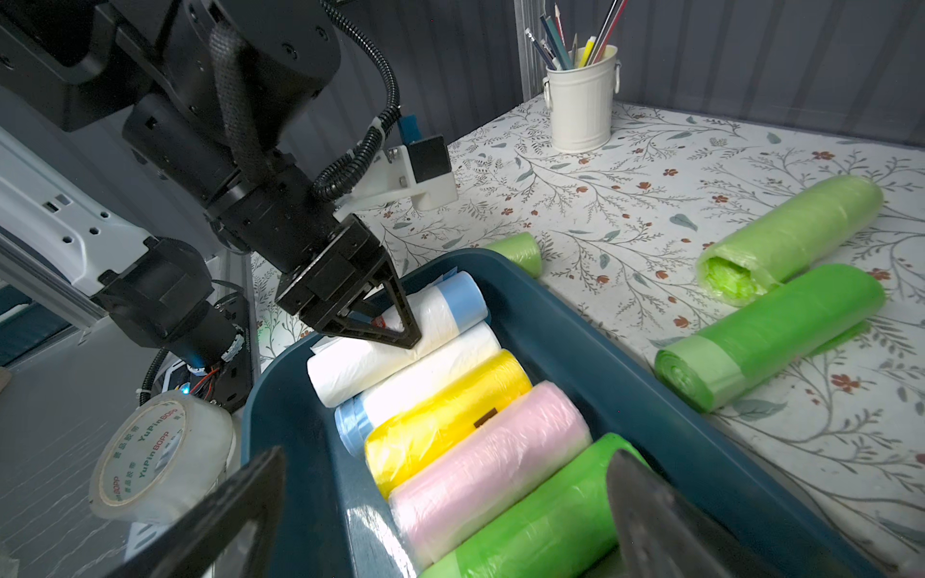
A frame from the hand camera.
Q1. How does the arm need to move the fingertips, in the gripper frame, to reach the tape roll at (130, 496)? (Unit: inches) Roughly is fine.
A1. 11 in left / 8 in down / 4 in forward

Q2. Looking at the image, is the yellow roll at (422, 432) situated on the gripper's left or right?
A2. Left

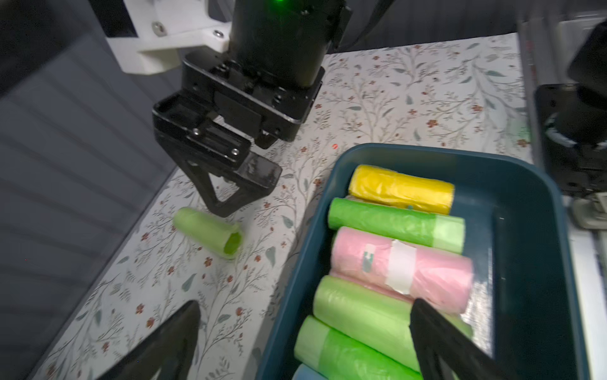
Q3. How does the arm need to move the fingertips, in the gripper frame, to reach the pale green roll at (371, 317)? (Unit: inches) Roughly is fine.
A3. 3 in right / 4 in down / 3 in forward

Q4. Looking at the image, is the dark teal storage box at (509, 202) situated on the gripper's left or right?
A4. Right

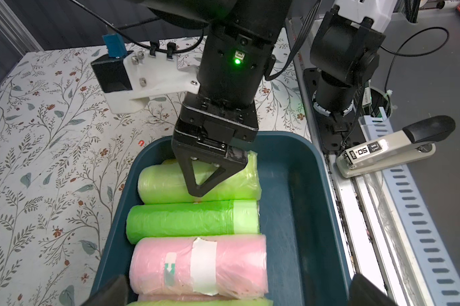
Q5. Looking at the image, is the pink roll at (210, 265) situated on the gripper's left or right?
A5. Left

